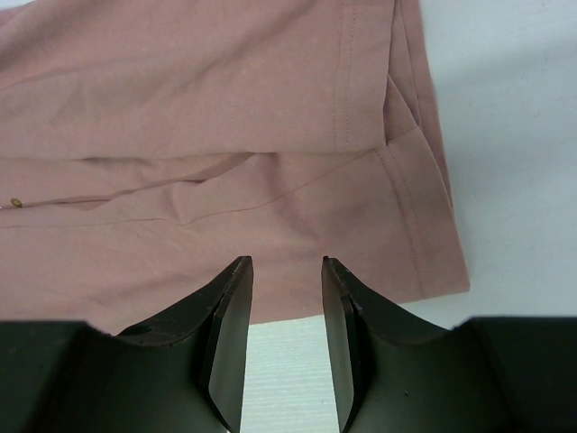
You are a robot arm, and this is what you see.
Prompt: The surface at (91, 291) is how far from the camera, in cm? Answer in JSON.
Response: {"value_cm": 25.4}

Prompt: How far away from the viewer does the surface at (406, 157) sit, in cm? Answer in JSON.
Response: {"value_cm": 19.3}

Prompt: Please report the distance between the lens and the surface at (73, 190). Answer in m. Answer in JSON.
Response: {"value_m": 0.235}

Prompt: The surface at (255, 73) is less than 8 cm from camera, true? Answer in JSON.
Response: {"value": false}

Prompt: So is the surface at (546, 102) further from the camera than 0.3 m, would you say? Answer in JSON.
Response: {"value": false}

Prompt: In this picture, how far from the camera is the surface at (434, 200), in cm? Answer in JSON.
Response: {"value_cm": 19.8}

